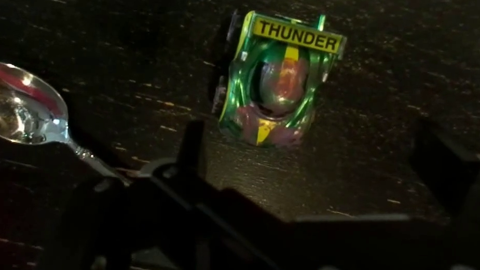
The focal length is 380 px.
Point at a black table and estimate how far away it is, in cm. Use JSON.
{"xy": [111, 2], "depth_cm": 23.1}
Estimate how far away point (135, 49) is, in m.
0.236
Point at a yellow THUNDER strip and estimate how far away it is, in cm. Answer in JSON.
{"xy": [297, 35], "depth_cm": 19.9}
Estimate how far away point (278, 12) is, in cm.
24.0
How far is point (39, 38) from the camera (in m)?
0.231
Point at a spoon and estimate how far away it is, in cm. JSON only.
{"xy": [8, 101], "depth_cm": 21.5}
